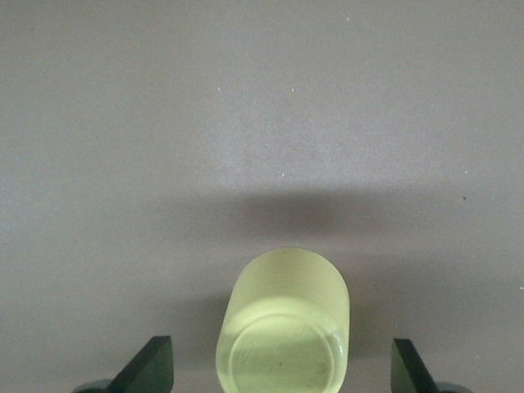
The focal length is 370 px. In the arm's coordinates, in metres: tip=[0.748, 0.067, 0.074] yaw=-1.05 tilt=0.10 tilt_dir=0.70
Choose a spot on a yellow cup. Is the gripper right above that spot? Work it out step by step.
Yellow cup: pixel (283, 340)
Where the gripper would land: (286, 348)
Error right in the picture ≈ 0.000 m
Error up in the picture ≈ 0.006 m
Picture right, in the arm's axes = (cos(yaw), sin(yaw)) = (cos(-1.05), sin(-1.05)) = (0.498, -0.867)
Picture up, in the arm's axes = (-sin(yaw), cos(yaw)) = (0.867, 0.498)
Move = error right × picture right + error up × picture up = 0.000 × (0.498, -0.867) + 0.006 × (0.867, 0.498) = (0.005, 0.003) m
Goal = tip + move = (0.748, 0.067) + (0.005, 0.003) = (0.753, 0.070) m
Length of the move = √(0.005² + 0.003²) = 0.006 m
Lined up (within 0.02 m)? 0.006 < 0.02, so yes
